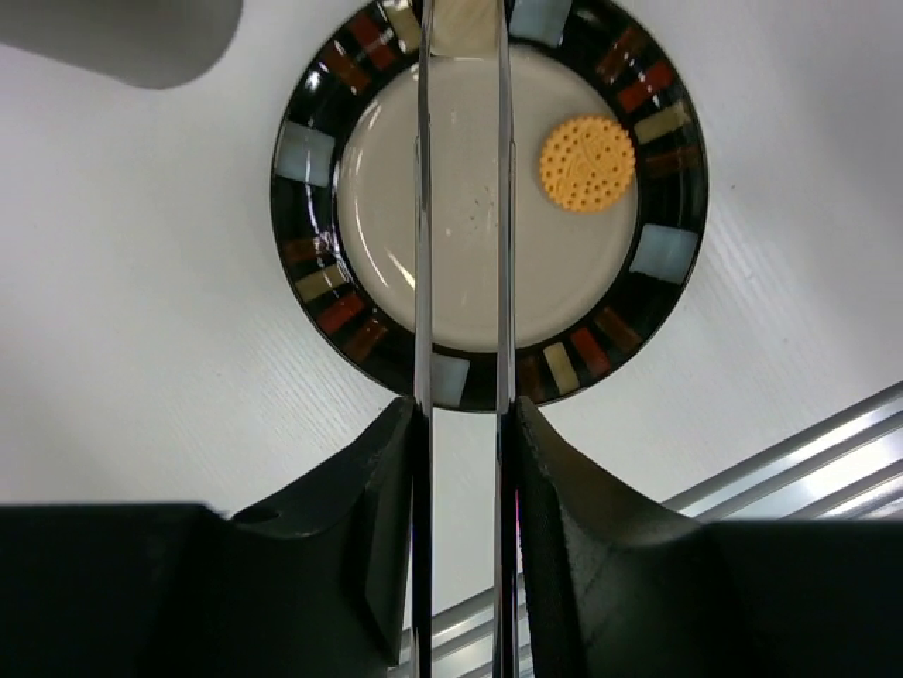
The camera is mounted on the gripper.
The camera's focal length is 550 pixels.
Depth-wise, along the approach, the orange round cracker at (587, 163) lies in front of the fingers by 167 mm.
Taken left-right from the claw, the orange round cracker at (587, 163) is located 63 mm to the right.
Compared with the fingertips, the plate at (603, 276) sits off to the side by 77 mm to the right.
